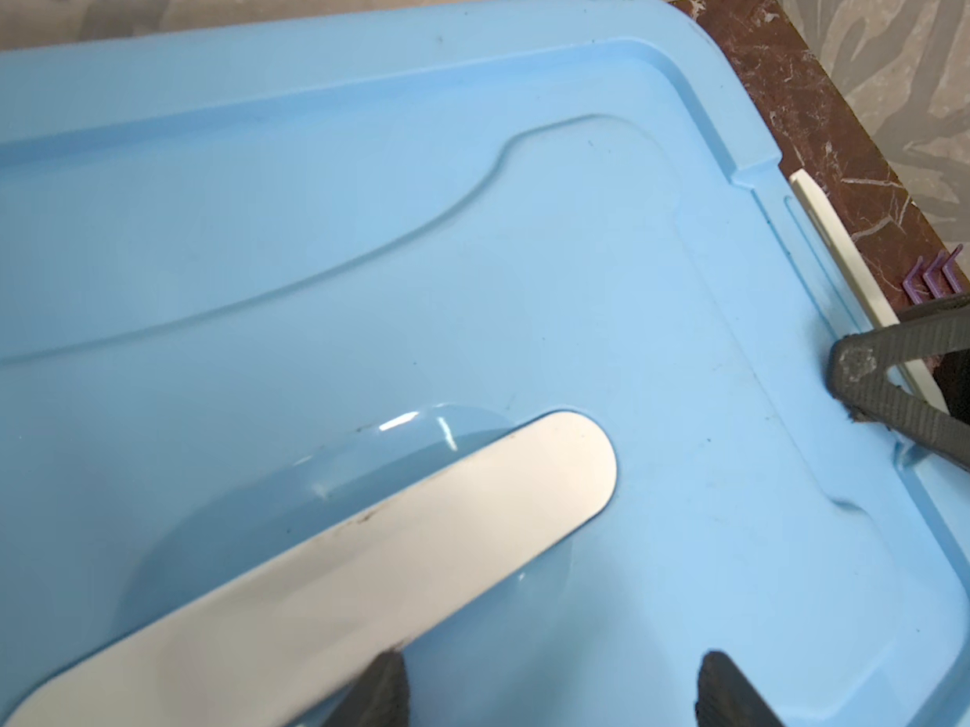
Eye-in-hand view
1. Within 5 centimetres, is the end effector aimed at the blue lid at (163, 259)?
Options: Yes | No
No
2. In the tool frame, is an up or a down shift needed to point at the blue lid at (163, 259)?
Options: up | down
up
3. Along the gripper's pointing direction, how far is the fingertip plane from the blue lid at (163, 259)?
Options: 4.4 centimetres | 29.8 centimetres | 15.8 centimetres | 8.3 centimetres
4.4 centimetres
